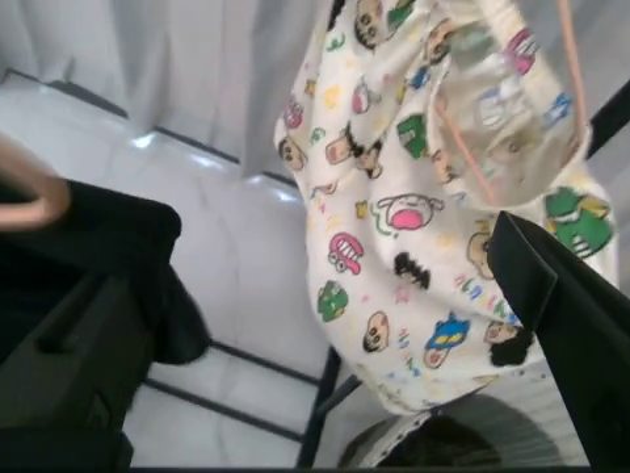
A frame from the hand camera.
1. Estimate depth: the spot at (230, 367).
1.091 m
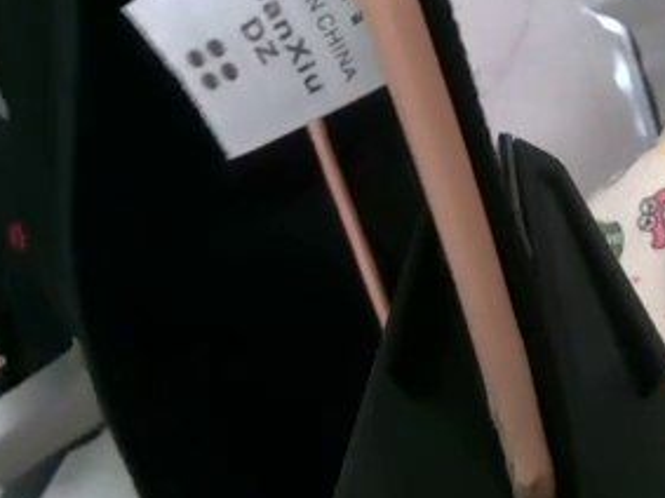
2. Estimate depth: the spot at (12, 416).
0.846 m
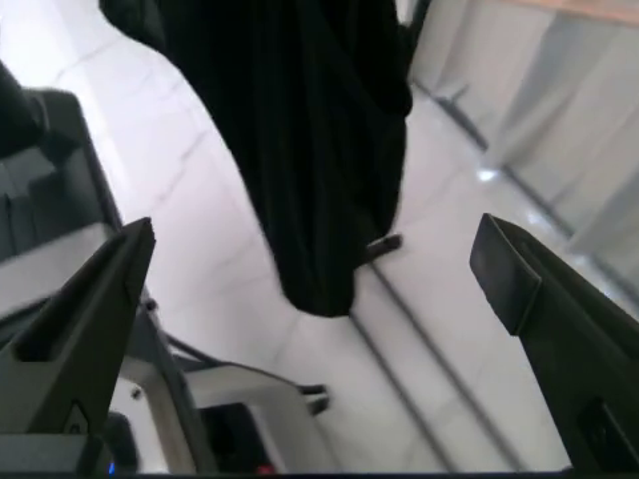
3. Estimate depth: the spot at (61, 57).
1.791 m
